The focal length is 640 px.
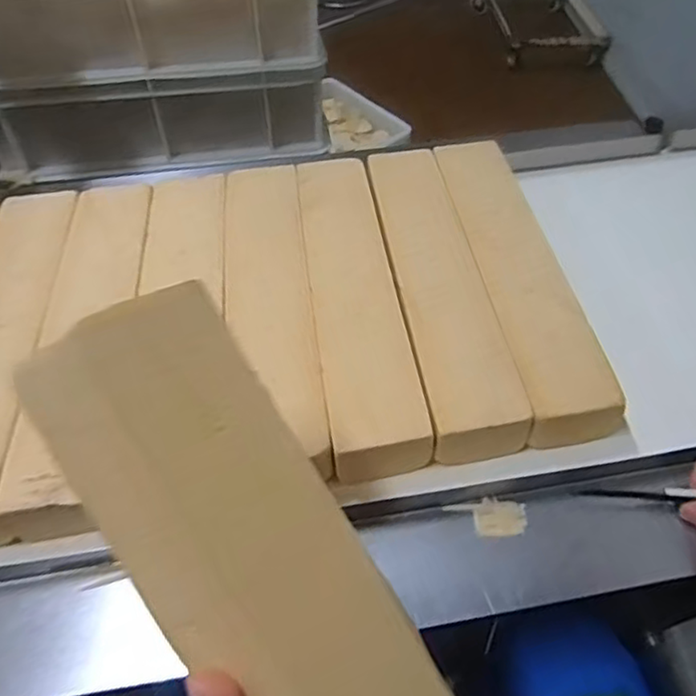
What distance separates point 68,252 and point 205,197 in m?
0.141

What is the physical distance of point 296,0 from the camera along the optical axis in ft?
2.482

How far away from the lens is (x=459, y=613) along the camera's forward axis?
460mm

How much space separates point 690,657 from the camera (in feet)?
2.036

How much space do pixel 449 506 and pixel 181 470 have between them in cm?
27.7

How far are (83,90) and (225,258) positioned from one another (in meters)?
0.377

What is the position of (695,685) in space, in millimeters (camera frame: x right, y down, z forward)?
(320, 305, 613)

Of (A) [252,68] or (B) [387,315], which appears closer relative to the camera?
(B) [387,315]

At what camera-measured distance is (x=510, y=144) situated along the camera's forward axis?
95.2 centimetres

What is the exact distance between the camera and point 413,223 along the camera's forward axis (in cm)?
63.0

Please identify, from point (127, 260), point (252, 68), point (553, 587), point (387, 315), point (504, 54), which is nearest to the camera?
point (553, 587)

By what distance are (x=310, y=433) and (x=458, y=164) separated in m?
0.355

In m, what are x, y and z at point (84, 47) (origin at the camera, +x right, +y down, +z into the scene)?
(-0.318, -0.365, 0.755)

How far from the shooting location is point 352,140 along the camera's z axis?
1.794m

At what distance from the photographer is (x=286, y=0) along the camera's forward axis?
0.755m

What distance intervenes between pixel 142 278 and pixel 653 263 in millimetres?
776

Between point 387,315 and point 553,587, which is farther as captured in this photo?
point 387,315

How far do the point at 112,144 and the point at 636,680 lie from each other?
0.869 meters

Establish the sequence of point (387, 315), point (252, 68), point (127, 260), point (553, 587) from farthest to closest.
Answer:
point (252, 68)
point (127, 260)
point (387, 315)
point (553, 587)

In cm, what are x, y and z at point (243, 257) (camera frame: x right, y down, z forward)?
(-9.9, -8.9, 61.4)

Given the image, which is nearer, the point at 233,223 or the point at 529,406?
the point at 529,406

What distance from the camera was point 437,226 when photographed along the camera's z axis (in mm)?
625

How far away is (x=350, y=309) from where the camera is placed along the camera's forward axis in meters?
0.569
